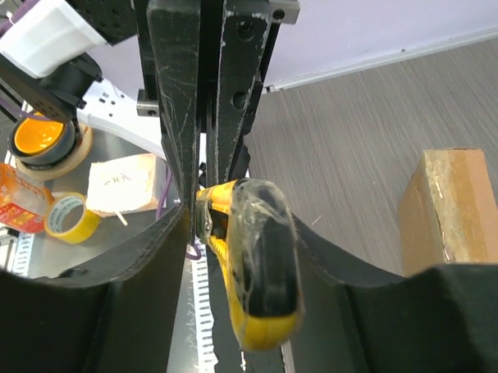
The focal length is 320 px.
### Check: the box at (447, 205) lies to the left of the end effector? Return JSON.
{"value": false}

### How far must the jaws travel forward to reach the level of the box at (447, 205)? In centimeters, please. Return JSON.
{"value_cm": 12.0}

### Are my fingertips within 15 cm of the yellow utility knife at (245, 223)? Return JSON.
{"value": true}

